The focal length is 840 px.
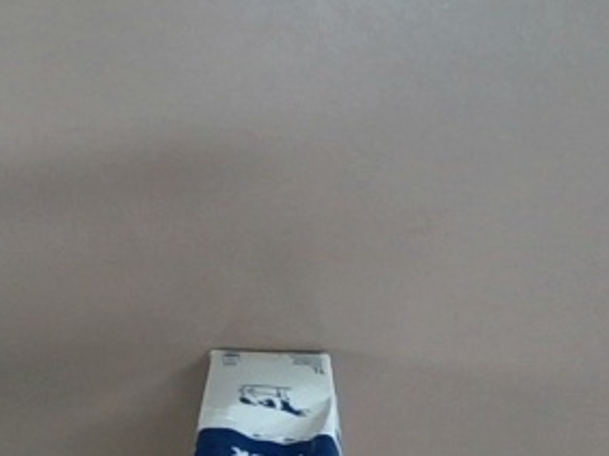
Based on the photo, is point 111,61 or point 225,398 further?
point 111,61

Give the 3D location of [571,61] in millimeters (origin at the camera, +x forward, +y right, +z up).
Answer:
(504, 151, 93)

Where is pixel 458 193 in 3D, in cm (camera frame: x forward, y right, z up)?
(51.5, 9.1, 1.9)

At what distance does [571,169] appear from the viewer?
0.516 metres

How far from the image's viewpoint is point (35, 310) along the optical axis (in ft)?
1.676

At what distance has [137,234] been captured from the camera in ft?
1.662

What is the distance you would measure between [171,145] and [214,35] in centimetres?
6.7

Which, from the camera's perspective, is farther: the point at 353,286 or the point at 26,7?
the point at 353,286

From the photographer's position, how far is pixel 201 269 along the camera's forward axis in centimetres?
51.3

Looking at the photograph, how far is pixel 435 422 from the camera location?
0.541 metres

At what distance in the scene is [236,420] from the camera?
16.76 inches

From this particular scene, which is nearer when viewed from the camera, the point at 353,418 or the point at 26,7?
the point at 26,7

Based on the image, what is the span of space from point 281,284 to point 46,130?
16.7 centimetres

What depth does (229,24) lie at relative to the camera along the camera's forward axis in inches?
19.21

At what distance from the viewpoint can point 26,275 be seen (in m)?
0.507

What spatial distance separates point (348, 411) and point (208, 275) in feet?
0.419

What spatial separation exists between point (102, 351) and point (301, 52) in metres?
0.218

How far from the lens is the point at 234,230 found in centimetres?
51.0

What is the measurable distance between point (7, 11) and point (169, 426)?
0.268m

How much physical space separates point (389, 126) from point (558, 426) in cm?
22.6

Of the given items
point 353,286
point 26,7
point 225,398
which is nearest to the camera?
point 225,398

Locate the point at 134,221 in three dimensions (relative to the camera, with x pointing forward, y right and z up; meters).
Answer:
(0.505, -0.103, 0.003)

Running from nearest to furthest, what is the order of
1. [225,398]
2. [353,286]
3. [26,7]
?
[225,398], [26,7], [353,286]
